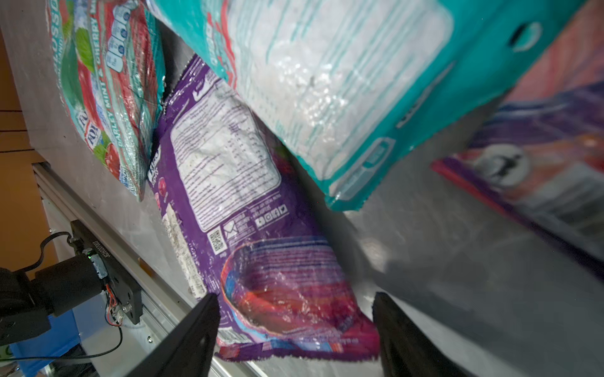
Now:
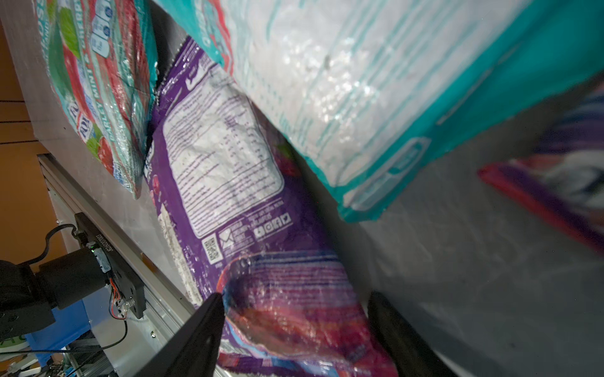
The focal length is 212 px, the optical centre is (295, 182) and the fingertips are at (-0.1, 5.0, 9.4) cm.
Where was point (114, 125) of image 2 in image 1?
[123, 132]
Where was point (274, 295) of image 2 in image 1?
[274, 277]
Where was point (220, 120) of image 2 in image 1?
[225, 127]
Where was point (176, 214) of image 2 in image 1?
[182, 211]
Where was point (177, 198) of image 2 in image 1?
[184, 196]
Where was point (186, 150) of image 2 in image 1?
[193, 153]
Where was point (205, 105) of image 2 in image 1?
[211, 114]
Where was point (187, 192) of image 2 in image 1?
[193, 190]
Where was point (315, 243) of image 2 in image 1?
[308, 229]
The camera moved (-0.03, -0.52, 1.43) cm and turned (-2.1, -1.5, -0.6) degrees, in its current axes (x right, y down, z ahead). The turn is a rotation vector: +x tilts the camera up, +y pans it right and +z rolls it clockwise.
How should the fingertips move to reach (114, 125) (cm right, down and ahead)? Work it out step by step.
In image 1: (123, 132)
Lens distortion: small
Without the rotation = (123, 132) rotated by (2.1, 1.5, 0.6) degrees = (131, 123)
Disparity in x = 131 - 114 = 17 px
Pixels from centre = 131 - 295 = -164 px
Depth = (focal length × move right - pixels from centre × move ahead) / disparity = (212 × (-0.03) - (-164) × 1.43) / 17 = (-6.36 - (-234.52)) / 17 = 228.16 / 17 = 13.4 cm
Right of the camera = (x - centre x) × depth / focal length = (114 - 295) × 13.4 / 212 = -11.4 cm
Down from the camera = (y - centre y) × depth / focal length = (125 - 182) × 13.4 / 212 = -3.6 cm
From the fingertips = (right, down, depth) - fingertips = (-11.4, -3.6, 13.4) - (-0.1, 5.0, 9.4) = (-11.3, -8.6, 4.0) cm
Between the fingers? no
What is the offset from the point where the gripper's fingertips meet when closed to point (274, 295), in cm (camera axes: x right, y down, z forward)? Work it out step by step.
In image 1: (274, 277)
Lens distortion: small
Without the rotation = (274, 277) rotated by (2.1, 1.5, 0.6) degrees = (279, 267)
Disparity in y = 267 - 295 = -28 px
Pixels from centre = 267 - 182 = 85 px
Depth = (focal length × move down - pixels from centre × move ahead) / disparity = (212 × (-0.52) - 85 × 1.43) / (-28) = (-110.24 - 121.55) / (-28) = -231.79 / (-28) = 8.3 cm
Right of the camera ≈ -0.8 cm
Down from the camera ≈ 4.1 cm
From the fingertips = (right, down, depth) - fingertips = (-0.8, 4.1, 8.3) - (-0.1, 5.0, 9.4) = (-0.7, -0.9, -1.1) cm
Between the fingers? maybe
